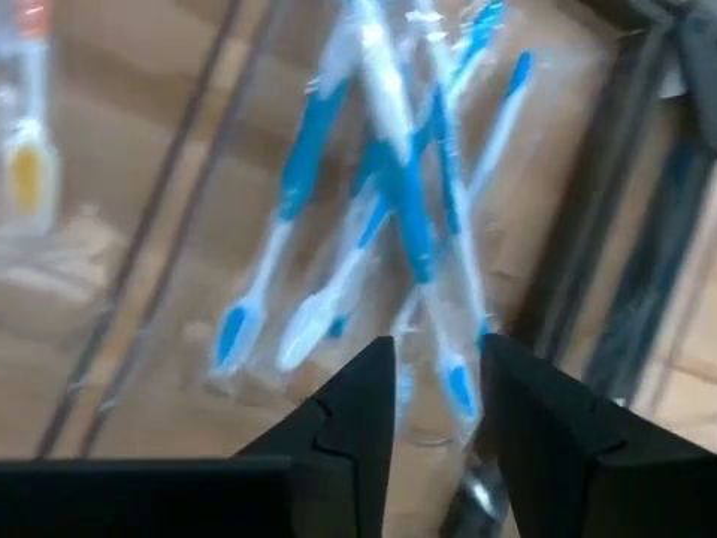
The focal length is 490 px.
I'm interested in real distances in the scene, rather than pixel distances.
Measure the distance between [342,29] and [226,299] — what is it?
4.66 inches

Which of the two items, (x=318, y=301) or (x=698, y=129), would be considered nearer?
(x=318, y=301)

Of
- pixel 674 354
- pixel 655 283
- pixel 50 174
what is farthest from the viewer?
pixel 674 354

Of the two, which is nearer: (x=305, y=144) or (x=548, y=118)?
(x=305, y=144)

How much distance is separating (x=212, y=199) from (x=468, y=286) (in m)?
0.118

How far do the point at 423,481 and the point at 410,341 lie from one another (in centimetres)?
7.5

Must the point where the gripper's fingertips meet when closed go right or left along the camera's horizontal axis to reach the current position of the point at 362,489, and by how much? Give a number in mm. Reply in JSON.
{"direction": "left", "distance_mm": 19}

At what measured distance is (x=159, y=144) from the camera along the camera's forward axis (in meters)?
0.185

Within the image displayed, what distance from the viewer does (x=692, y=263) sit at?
0.867 ft

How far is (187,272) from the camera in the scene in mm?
193

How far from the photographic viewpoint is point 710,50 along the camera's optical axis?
0.231 metres

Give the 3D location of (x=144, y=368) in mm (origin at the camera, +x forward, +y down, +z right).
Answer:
(198, 39, -84)

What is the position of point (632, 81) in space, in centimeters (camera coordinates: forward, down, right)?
(22.5, -9.2, 13.4)

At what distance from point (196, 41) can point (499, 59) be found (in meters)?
0.131

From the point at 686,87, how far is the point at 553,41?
0.252 ft

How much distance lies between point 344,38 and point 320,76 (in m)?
0.018

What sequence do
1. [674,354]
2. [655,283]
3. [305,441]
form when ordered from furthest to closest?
[674,354]
[655,283]
[305,441]

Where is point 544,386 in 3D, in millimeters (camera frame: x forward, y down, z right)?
(75, 19, 30)

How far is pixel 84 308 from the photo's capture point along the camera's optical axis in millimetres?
187

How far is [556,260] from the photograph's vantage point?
0.231 meters

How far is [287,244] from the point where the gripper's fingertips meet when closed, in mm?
107

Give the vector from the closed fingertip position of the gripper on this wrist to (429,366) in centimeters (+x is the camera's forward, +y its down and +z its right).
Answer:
(12.0, 2.8, 1.4)

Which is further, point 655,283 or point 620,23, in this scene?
point 655,283

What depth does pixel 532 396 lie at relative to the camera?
0.072 metres

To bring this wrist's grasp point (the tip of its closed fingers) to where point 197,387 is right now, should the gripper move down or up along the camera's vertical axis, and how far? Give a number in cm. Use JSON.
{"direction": "down", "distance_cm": 3.0}

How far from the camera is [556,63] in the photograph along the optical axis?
0.228 metres

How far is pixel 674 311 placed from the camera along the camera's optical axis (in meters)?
0.265
